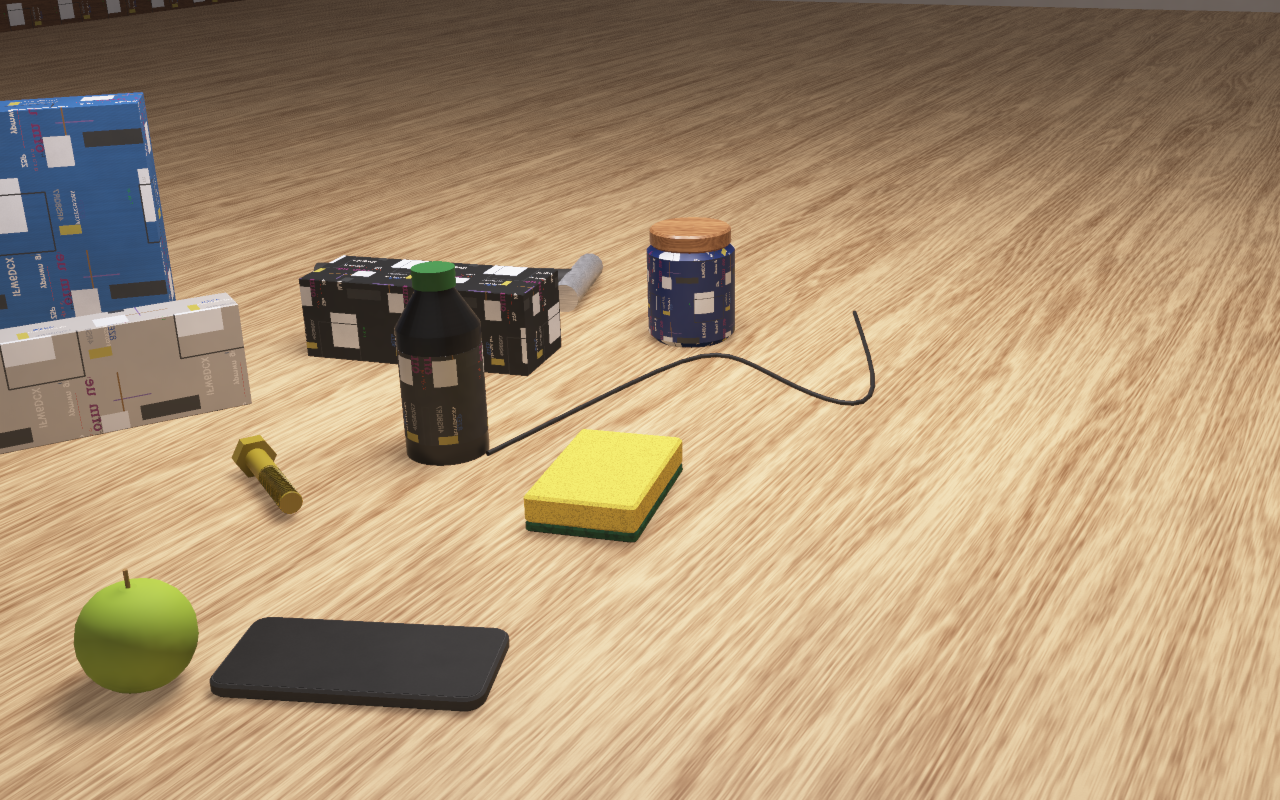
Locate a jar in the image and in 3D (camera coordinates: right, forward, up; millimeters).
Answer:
(691, 282), at (43, 1155, 98)

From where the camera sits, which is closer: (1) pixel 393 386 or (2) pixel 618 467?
(2) pixel 618 467

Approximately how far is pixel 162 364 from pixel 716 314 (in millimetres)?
447

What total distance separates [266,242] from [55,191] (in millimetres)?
396

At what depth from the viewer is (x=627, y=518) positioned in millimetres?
841

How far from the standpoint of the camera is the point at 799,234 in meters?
1.526

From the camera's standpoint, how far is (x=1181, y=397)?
1044 mm

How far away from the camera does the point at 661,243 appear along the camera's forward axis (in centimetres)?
115.7

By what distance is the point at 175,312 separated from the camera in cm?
104.0

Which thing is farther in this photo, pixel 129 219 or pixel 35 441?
pixel 129 219

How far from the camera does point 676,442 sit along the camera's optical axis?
0.928 m

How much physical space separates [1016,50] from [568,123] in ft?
3.769

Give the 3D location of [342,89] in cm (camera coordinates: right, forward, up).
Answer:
(-56.8, 263.4, 59.3)

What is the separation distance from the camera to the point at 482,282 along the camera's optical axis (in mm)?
1136

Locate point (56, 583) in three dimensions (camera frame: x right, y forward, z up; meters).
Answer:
(-0.347, 0.819, -0.109)

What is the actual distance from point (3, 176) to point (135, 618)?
62.9 centimetres

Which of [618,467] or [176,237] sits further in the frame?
[176,237]

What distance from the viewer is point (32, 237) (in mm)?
1180
